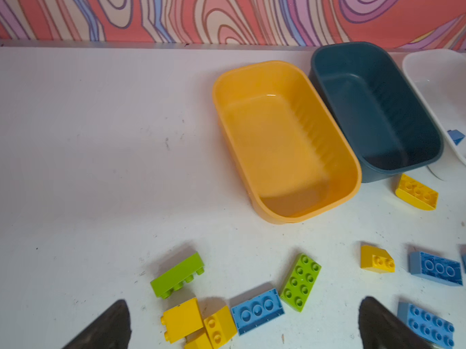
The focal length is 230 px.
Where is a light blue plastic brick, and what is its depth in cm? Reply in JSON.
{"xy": [434, 268], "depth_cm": 33.5}
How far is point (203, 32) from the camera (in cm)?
47.7
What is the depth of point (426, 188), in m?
0.38
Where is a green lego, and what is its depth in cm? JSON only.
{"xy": [170, 282], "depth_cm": 27.6}
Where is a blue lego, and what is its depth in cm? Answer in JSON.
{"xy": [258, 310], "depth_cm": 29.8}
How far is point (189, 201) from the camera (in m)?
0.35
